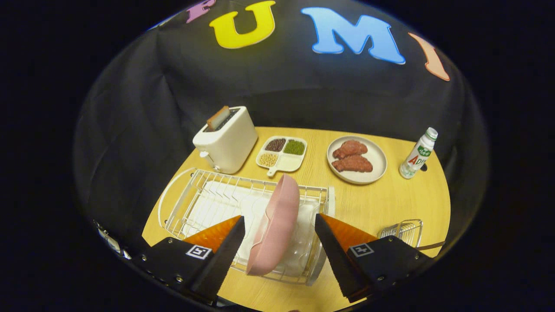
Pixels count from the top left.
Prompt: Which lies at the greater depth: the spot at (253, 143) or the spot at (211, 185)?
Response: I think the spot at (253, 143).

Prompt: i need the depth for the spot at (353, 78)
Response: Looks like 40 cm.

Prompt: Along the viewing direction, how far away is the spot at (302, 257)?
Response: 24 cm, roughly.

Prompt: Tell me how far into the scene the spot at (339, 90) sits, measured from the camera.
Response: That's 46 cm.

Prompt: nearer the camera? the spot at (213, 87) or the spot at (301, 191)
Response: The spot at (301, 191).

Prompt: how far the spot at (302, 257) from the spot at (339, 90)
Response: Straight line: 63 cm.

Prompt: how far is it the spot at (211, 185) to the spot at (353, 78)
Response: About 68 cm apart.

